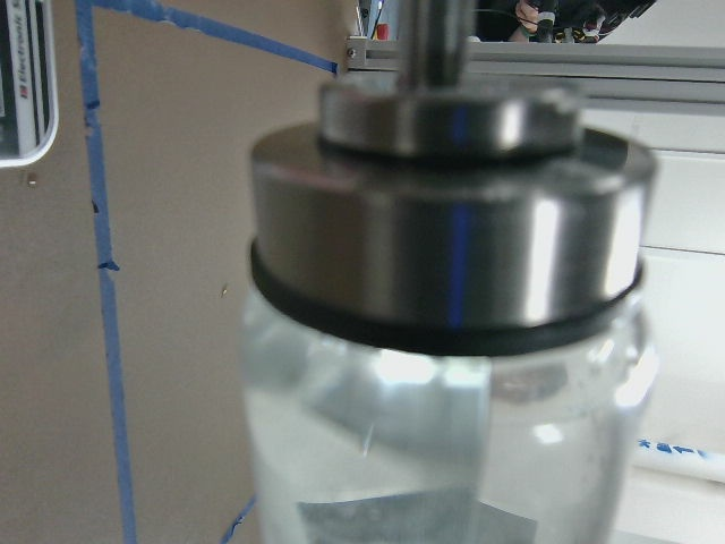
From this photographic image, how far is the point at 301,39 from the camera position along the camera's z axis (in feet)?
1.524

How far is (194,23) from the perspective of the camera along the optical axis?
1.026 feet

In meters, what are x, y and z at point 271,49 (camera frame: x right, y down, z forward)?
(-0.073, -0.173, 0.411)

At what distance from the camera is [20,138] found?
190 millimetres

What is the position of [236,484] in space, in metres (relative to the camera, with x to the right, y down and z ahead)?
(-0.109, 0.183, 0.447)

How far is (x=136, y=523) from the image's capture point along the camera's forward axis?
1.044ft

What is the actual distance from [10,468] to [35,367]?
4.4 cm

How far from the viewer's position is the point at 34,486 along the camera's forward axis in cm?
24.0

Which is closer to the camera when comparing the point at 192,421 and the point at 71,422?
the point at 71,422

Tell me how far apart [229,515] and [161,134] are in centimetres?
31.9

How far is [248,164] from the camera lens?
1.299 feet

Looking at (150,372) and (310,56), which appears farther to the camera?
(310,56)

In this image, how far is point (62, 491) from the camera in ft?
0.843

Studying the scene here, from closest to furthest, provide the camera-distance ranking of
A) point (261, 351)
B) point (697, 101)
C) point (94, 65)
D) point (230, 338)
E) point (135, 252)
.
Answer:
1. point (94, 65)
2. point (135, 252)
3. point (261, 351)
4. point (230, 338)
5. point (697, 101)

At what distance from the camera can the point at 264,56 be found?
40.2 centimetres

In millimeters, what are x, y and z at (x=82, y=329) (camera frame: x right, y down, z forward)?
(-138, 29, 257)

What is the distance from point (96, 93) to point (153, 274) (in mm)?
104

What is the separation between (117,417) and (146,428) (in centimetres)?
3.2

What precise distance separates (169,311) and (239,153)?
0.423 feet

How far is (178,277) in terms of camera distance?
1.080ft

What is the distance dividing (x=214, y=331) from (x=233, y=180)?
11.1cm

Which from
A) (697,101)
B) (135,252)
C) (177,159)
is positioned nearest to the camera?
(135,252)
